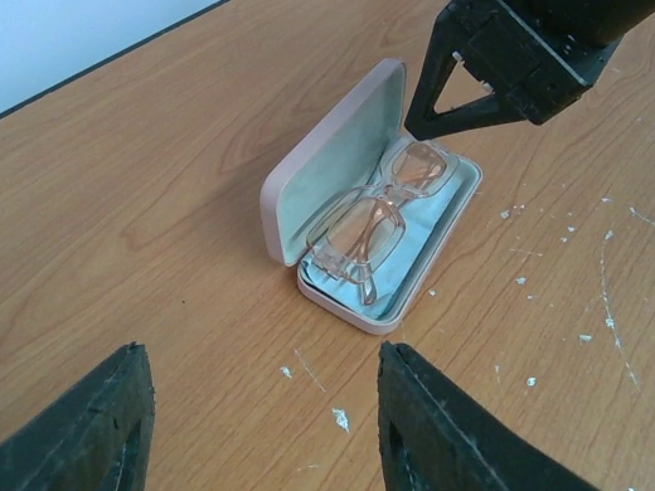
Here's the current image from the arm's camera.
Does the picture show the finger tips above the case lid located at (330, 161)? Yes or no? No.
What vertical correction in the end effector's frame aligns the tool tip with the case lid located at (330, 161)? 35 millimeters down.
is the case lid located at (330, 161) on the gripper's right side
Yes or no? yes
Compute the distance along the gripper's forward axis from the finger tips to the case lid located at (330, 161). Approximately 208 millimeters.
